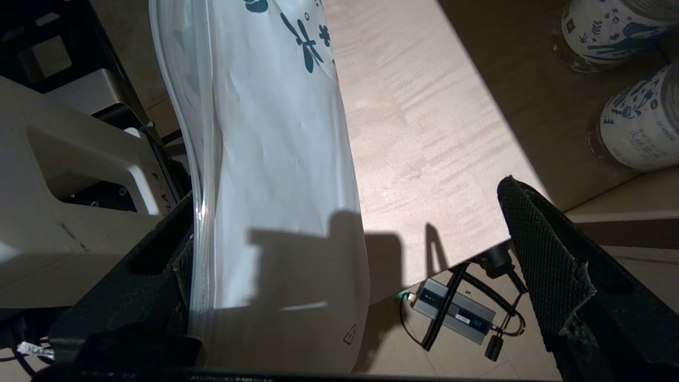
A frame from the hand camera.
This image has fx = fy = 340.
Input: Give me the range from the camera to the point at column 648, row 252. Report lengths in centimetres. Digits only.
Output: 19.0
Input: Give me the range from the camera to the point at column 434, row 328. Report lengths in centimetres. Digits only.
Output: 98.6
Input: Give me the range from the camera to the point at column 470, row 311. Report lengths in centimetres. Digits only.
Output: 97.9
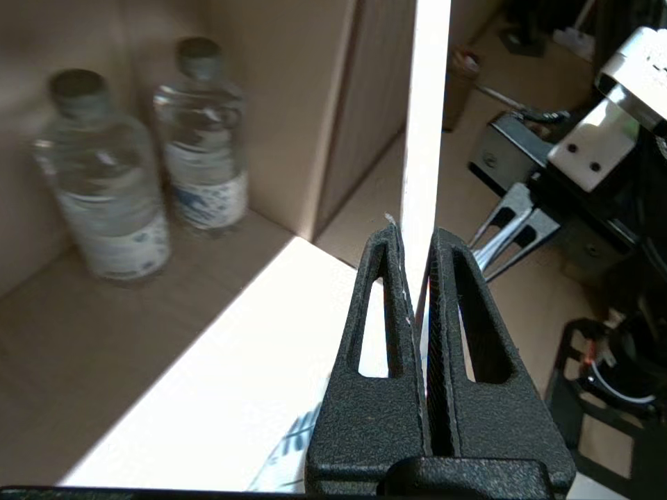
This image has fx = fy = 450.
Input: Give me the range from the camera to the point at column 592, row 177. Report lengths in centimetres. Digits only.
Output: 25.9
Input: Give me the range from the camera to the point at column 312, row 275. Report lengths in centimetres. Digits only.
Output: 46.1
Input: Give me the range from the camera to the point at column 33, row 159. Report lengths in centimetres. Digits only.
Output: 35.9
